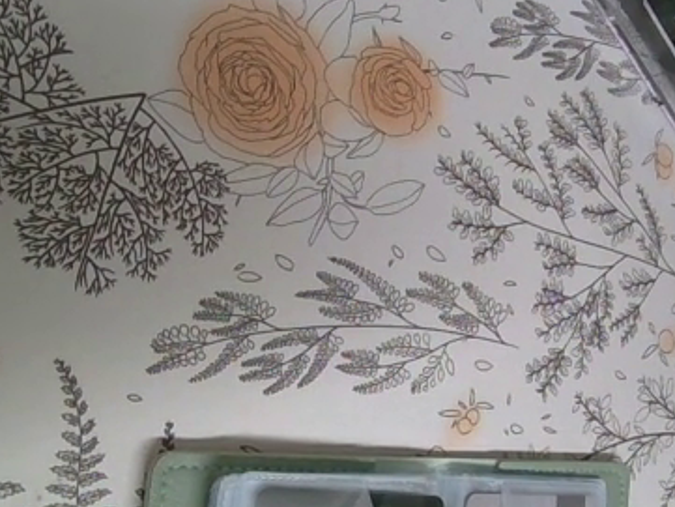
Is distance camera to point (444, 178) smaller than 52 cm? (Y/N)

Y

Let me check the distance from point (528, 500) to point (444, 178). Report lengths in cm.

9.9

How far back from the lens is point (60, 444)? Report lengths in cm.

16.0

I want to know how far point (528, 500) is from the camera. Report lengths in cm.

21.2

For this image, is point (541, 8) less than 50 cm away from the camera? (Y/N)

Y

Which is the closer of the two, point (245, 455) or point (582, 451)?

point (245, 455)

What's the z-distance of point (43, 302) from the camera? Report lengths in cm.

16.2

